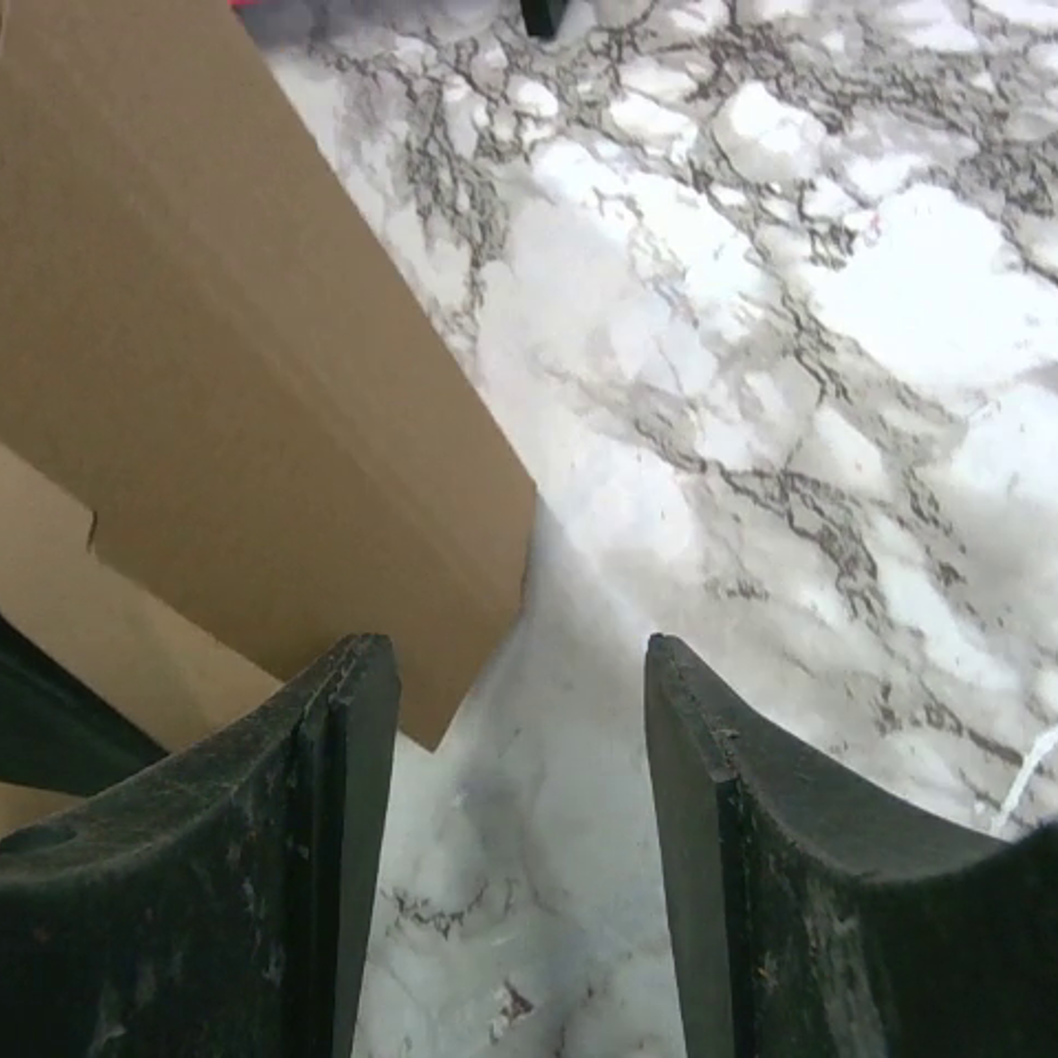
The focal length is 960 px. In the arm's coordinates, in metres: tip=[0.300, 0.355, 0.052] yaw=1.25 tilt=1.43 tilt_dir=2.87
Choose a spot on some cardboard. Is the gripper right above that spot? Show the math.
Cardboard: pixel (106, 265)
Where the gripper would land: (591, 735)
Gap right in the image ≈ -0.015 m
Gap up in the image ≈ 0.014 m
Image right, in the arm's axes = (cos(yaw), sin(yaw)) = (cos(1.25), sin(1.25)) = (0.315, 0.949)
Image up, in the arm's axes = (-sin(yaw), cos(yaw)) = (-0.949, 0.315)
Move = gap right × image right + gap up × image up = -0.015 × (0.315, 0.949) + 0.014 × (-0.949, 0.315) = (-0.018, -0.010) m
Target = tip + move = (0.300, 0.355) + (-0.018, -0.010) = (0.282, 0.345) m
Distance to move = √((-0.018)² + (-0.010)²) = 0.021 m
Lined up (within 0.02 m)? 0.021 ≥ 0.02, so no
